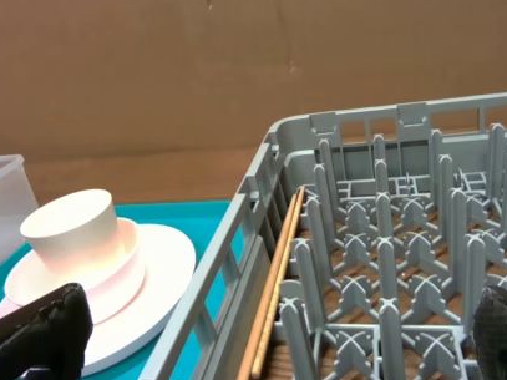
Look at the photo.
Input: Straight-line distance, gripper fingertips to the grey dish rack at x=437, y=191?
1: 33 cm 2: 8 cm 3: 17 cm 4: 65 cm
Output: 1
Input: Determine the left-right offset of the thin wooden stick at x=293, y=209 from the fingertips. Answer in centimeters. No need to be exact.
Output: 1 cm right.
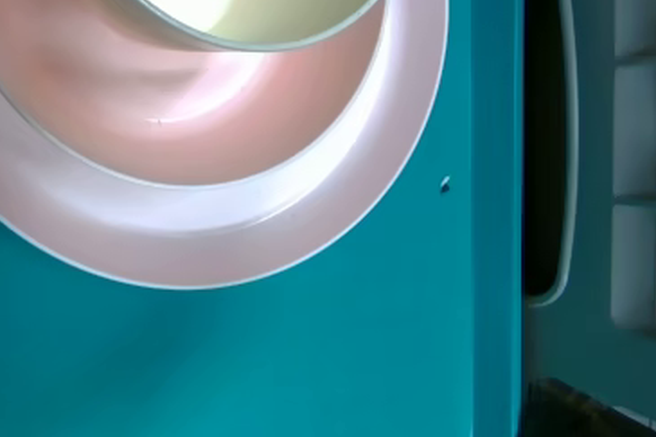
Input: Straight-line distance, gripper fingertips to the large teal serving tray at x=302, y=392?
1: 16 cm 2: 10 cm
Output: 1
